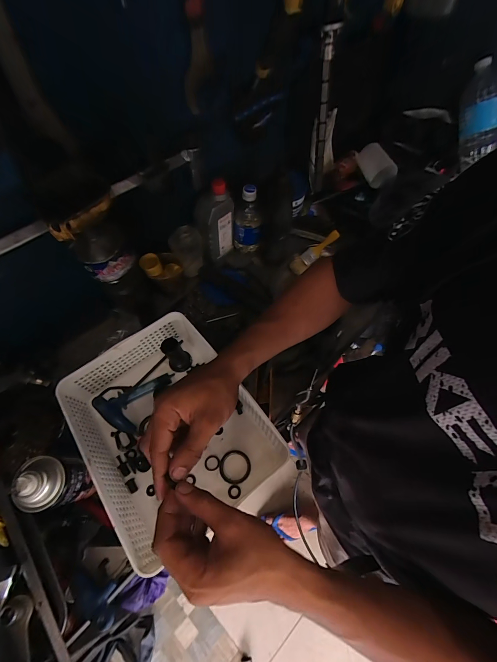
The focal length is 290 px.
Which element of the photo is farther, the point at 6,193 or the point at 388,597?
the point at 6,193

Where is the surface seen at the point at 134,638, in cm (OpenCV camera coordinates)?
(-39.8, 107.5, 98.4)

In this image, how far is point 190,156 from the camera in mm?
530

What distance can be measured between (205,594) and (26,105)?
1.783ft

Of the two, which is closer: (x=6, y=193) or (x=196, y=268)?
(x=6, y=193)

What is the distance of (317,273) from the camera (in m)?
0.40

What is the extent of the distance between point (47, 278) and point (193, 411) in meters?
0.40

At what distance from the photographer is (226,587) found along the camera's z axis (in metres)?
0.22

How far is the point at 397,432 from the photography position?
0.934 ft

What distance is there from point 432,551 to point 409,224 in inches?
12.01

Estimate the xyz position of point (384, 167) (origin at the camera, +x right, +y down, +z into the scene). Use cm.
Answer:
(33.7, -40.3, 74.6)

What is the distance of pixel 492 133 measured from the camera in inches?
27.82

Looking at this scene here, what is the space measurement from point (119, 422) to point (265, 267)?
1.528ft

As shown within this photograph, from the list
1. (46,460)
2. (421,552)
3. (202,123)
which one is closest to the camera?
(421,552)

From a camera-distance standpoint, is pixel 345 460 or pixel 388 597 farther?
pixel 345 460

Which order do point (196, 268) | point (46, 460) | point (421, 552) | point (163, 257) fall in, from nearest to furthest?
point (421, 552), point (46, 460), point (163, 257), point (196, 268)

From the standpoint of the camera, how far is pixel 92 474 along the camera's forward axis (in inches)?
16.23

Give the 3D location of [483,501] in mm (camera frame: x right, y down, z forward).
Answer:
(163, 119, 199)

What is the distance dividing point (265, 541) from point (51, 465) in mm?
287

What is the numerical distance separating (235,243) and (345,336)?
355mm

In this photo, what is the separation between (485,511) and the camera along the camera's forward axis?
19.7cm

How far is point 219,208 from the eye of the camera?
61.2 cm

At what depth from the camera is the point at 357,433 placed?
353 mm
